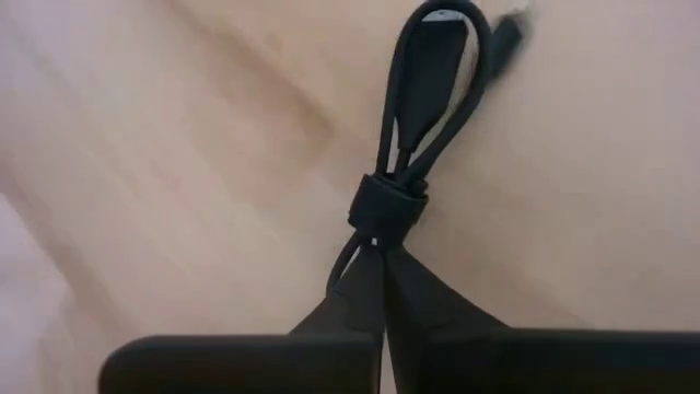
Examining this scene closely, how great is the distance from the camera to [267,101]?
0.138 meters

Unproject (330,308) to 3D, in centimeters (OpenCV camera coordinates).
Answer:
(-0.3, 2.0, 6.7)

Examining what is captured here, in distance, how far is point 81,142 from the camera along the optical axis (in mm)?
170

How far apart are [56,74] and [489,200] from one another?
0.212 m

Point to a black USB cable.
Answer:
[426, 99]

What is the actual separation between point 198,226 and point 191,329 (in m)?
0.042

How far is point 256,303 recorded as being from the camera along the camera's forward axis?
0.441 feet

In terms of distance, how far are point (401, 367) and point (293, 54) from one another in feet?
0.372

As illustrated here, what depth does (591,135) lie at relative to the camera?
0.339 feet

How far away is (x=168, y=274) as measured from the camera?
148mm

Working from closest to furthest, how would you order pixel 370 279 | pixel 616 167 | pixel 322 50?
pixel 370 279, pixel 616 167, pixel 322 50

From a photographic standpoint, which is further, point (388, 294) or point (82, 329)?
point (82, 329)

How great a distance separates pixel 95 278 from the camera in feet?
0.529

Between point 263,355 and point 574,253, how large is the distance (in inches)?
3.95

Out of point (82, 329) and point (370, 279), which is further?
point (82, 329)

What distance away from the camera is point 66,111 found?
0.571ft

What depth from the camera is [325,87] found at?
5.15 inches

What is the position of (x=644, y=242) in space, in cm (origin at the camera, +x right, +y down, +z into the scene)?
(8.3, 1.2, 9.8)

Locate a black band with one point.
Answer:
[389,203]
